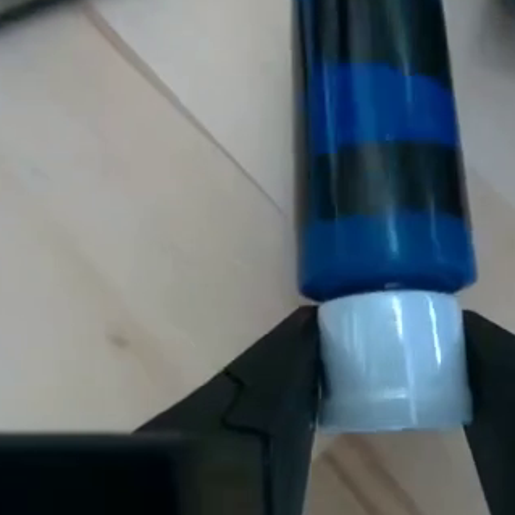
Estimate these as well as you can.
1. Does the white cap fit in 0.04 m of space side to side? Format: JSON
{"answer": true}
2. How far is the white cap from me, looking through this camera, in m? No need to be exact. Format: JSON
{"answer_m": 0.09}
